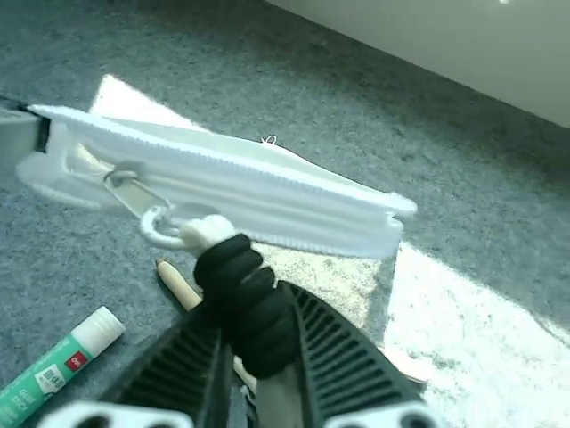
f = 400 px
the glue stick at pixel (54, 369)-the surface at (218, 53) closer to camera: glue stick at pixel (54, 369)
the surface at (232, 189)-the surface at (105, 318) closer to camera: surface at (232, 189)
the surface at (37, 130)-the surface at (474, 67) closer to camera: surface at (37, 130)
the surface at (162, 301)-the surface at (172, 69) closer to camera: surface at (162, 301)
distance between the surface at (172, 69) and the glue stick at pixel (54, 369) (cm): 29.7
